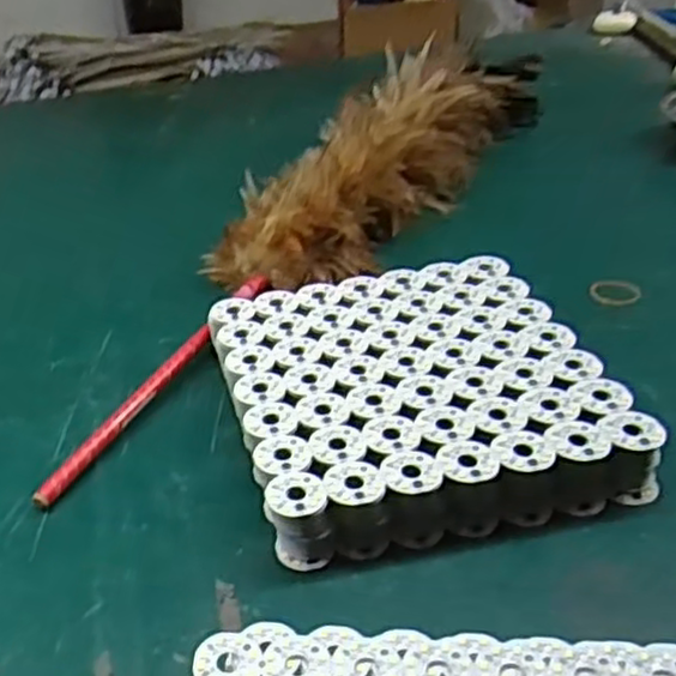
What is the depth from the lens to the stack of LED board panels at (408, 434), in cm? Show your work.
Opposite edges: (261, 505), (666, 428)
Real size across the line of sight ≈ 25.7 cm
Size in pixels = √((666 − 261)² + (505 − 428)²) = 412 px
Focal length ≈ 830 px
Depth = focal length × real size / size in pixels = 830 × 25.7 / 412 = 51.8 cm
